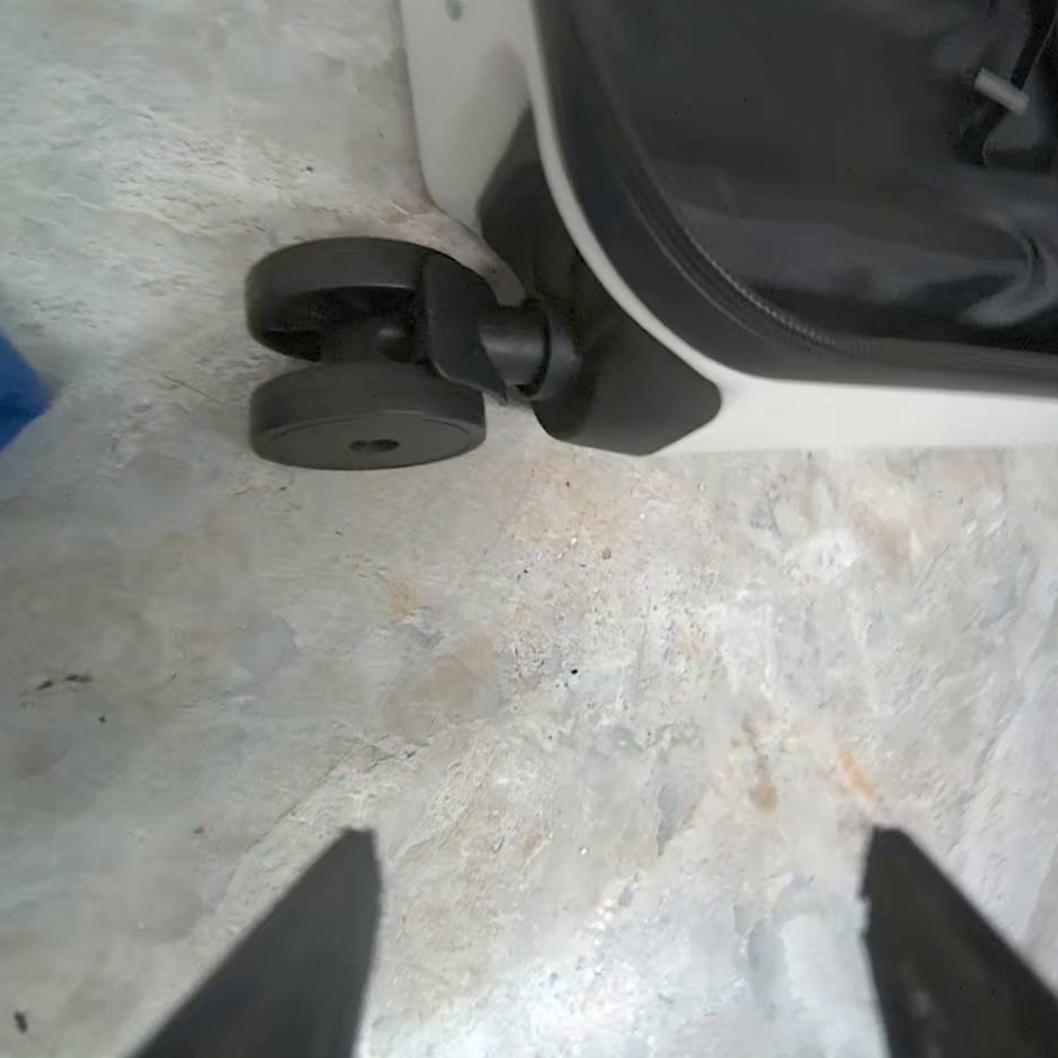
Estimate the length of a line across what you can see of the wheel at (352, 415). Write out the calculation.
True span ≈ 5.2 cm
Edge pixels: (251, 415), (484, 415)
Span in the image = 484 − 251 = 233 px
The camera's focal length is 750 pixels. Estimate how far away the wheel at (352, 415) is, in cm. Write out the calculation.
Depth = focal length × true span / span in the image = 750 × 5.2 / 233 = 16.7 cm
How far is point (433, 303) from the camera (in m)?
0.172
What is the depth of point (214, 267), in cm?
20.9
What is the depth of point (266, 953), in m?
0.072
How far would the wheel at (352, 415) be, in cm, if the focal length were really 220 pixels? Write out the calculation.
Depth = focal length × true span / span in the image = 220 × 5.2 / 233 = 4.9 cm
